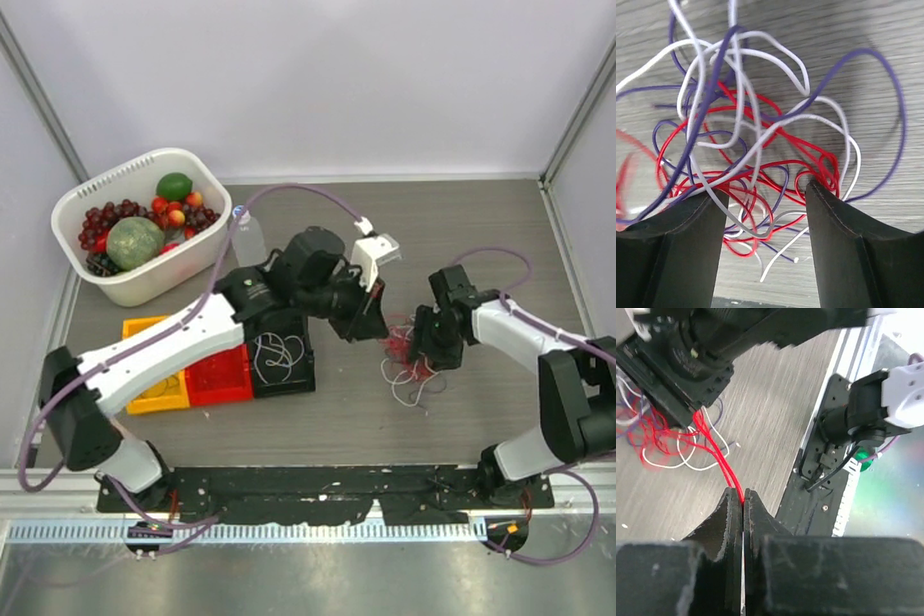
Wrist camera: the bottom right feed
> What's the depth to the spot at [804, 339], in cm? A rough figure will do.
Depth: 17 cm.
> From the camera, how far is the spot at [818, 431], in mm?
It's roughly 468 mm from the lens.
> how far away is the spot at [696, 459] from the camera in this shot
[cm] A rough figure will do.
38 cm from the camera.
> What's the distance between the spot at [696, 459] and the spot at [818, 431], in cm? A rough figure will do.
Somewhere around 21 cm.
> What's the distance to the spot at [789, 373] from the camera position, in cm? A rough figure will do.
The depth is 47 cm.
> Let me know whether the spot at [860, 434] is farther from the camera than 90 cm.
nope
